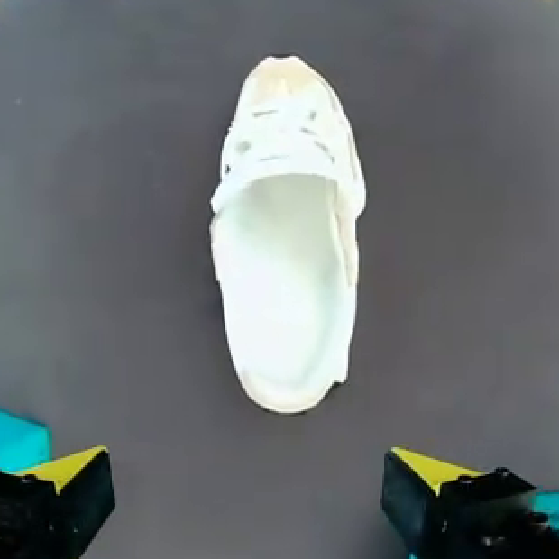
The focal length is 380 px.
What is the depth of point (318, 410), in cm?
32.8
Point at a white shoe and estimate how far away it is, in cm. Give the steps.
Pixel: (309, 329)
Edge pixels: (211, 228), (356, 241)
Span in the image = sqrt((356 - 211)**2 + (241 - 228)**2) = 146 px
Physical span ~ 8.9 cm
Distance = focal length * physical span / span in the image = 380 * 8.9 / 146 = 23.2 cm
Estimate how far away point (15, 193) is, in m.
0.374
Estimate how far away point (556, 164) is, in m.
0.283
